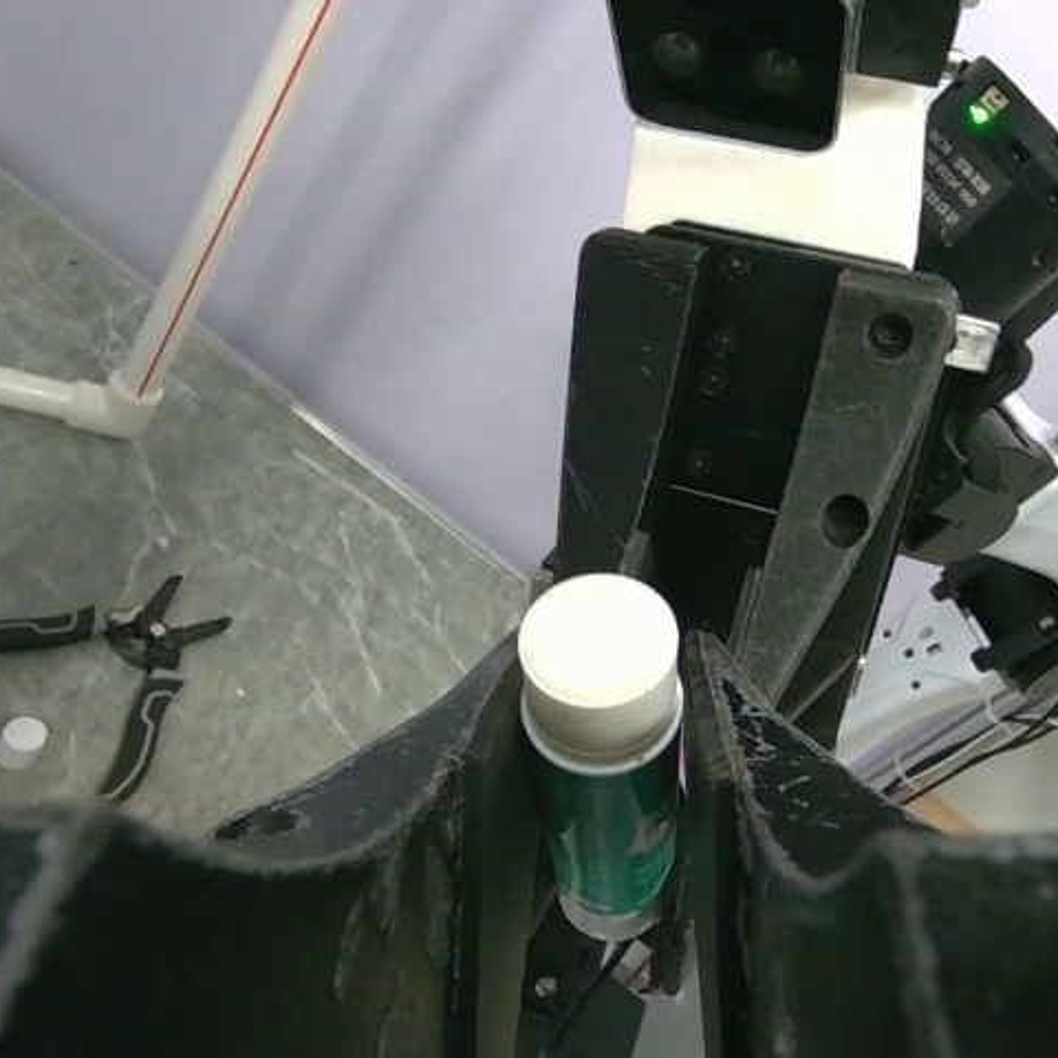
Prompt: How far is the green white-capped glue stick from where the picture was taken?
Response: Close to 11 cm.

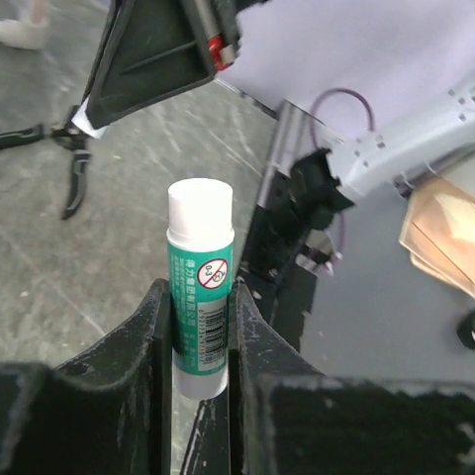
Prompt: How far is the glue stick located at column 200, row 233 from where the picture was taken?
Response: Close to 11 cm.

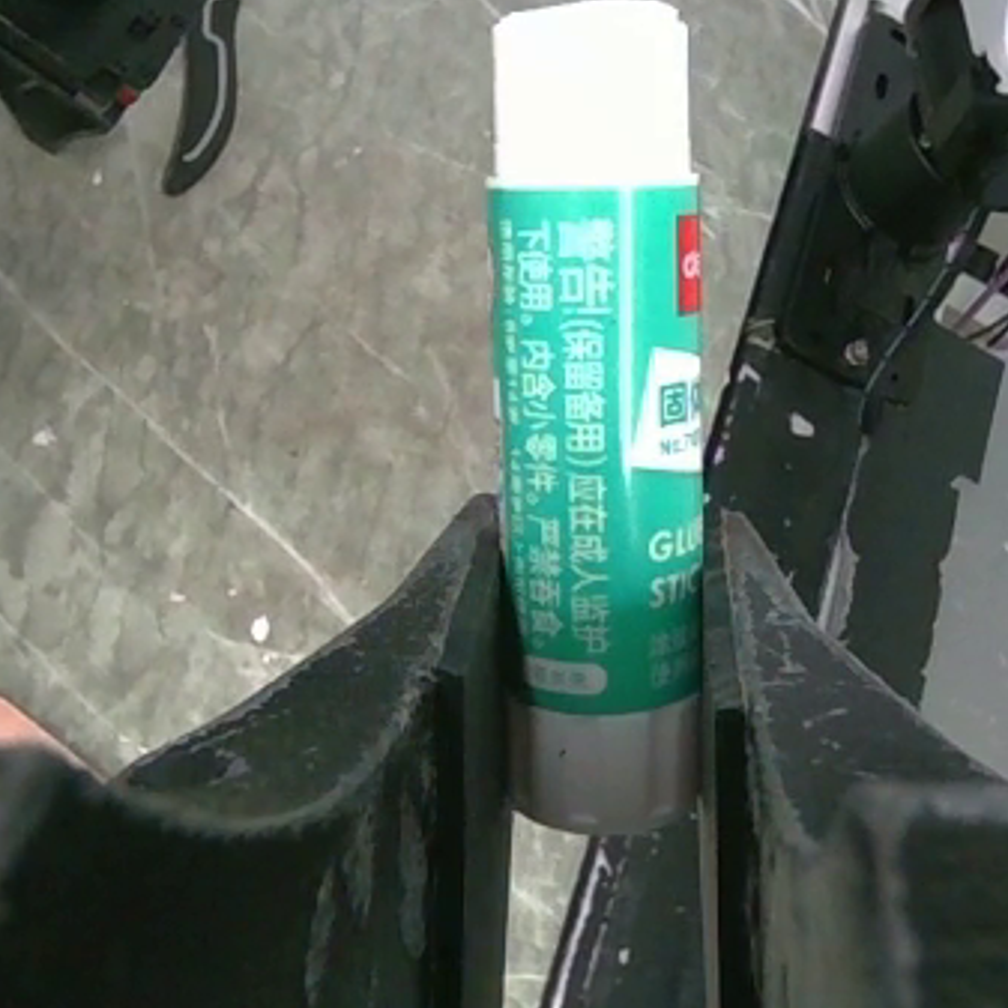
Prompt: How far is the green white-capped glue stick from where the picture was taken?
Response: Close to 11 cm.

